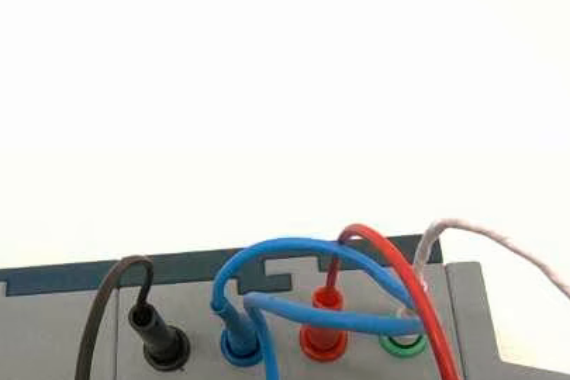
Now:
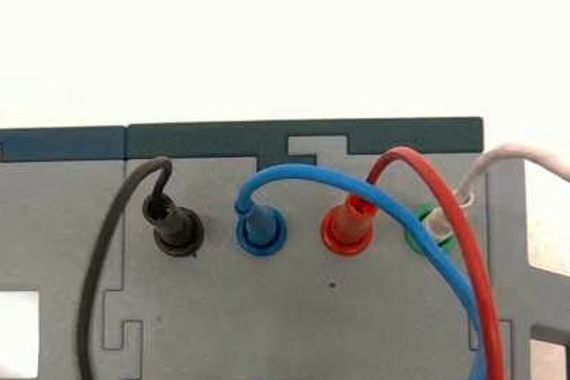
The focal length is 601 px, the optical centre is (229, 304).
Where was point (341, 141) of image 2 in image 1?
[312, 261]
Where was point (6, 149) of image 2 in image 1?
[11, 285]
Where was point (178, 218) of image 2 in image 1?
[166, 334]
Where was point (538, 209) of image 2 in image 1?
[519, 328]
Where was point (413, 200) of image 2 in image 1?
[381, 308]
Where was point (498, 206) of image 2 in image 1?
[462, 305]
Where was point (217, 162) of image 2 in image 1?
[202, 286]
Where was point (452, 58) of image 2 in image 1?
[418, 202]
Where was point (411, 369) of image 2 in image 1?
out of view
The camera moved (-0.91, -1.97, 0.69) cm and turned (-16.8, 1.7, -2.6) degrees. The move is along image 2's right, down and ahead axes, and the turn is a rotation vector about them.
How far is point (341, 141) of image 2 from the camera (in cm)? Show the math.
Same point in image 1: (312, 261)
Lens distortion: small
With the camera's turn undone = (312, 261) rotated by (16.8, -1.7, 2.6) degrees = (305, 79)
Disparity in y = 79 - 141 = -62 px
Pixels from centre = 79 - 304 = -225 px
Depth = (focal length * move down - pixels from centre * move ahead) / disparity = (601 * (-1.97) - (-225) * 0.69) / (-62) = (-1183.97 - (-155.25)) / (-62) = -1028.72 / (-62) = 16.6 cm
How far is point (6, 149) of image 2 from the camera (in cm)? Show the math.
Same point in image 1: (11, 285)
Lens distortion: small
With the camera's turn undone = (11, 285) rotated by (16.8, -1.7, 2.6) degrees = (-17, 89)
Disparity in y = 89 - 149 = -60 px
Pixels from centre = 89 - 304 = -215 px
Depth = (focal length * move down - pixels from centre * move ahead) / disparity = (601 * (-1.97) - (-215) * 0.69) / (-60) = (-1183.97 - (-148.35)) / (-60) = -1035.62 / (-60) = 17.3 cm
